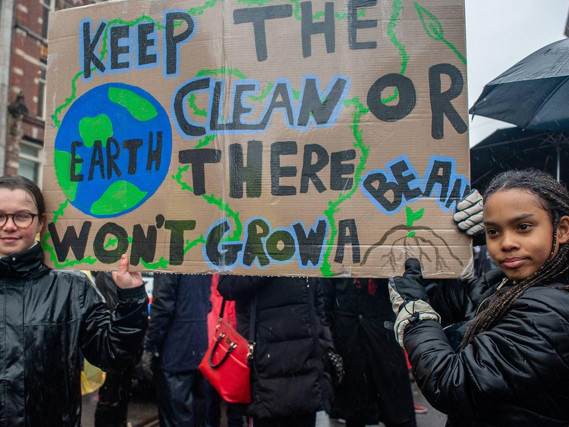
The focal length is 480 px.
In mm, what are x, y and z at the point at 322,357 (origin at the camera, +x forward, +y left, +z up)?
(3101, -241, -915)

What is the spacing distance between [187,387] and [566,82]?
3297 mm

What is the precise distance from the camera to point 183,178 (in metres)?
2.19

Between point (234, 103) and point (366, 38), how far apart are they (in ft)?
2.08

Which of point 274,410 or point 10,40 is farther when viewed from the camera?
point 10,40

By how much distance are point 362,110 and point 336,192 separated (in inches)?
14.5

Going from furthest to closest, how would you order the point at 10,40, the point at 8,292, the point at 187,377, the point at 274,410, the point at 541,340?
the point at 10,40, the point at 187,377, the point at 274,410, the point at 8,292, the point at 541,340

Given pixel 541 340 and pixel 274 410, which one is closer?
pixel 541 340

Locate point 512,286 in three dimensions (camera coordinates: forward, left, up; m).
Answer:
(1.69, -0.77, -0.25)

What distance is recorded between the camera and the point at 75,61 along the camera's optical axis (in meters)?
2.33

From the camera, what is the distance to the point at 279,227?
6.87ft

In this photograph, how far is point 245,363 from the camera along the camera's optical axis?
2993 millimetres

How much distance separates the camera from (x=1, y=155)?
569 inches

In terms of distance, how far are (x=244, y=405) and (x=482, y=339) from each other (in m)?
2.01

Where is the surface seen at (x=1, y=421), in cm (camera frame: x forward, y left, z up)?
(181, 109, -80)

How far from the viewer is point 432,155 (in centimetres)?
202

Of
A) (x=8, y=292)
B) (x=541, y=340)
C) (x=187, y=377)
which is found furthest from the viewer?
(x=187, y=377)

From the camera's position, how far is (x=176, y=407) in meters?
3.79

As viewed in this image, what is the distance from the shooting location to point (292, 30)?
2.17 metres

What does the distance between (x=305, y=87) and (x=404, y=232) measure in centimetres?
76

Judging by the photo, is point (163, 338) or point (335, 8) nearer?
point (335, 8)

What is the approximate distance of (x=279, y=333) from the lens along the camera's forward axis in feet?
9.88

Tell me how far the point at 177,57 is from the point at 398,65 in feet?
3.28
